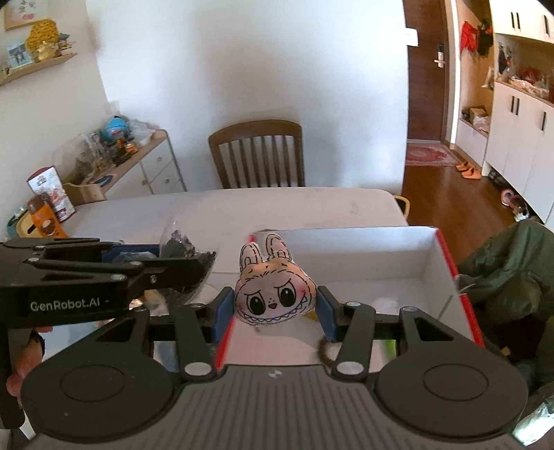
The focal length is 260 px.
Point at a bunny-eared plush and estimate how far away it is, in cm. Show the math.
Position in the image: (273, 294)
Opposite edges: (238, 278), (311, 279)
Size in pixels = √((311 − 238)² + (279 − 278)²) = 73 px
Physical size ≈ 4.1 cm
Depth = focal length × physical size / size in pixels = 260 × 4.1 / 73 = 14.6 cm
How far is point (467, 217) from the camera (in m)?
1.537
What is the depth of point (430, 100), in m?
2.228
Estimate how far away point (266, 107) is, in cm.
117.3
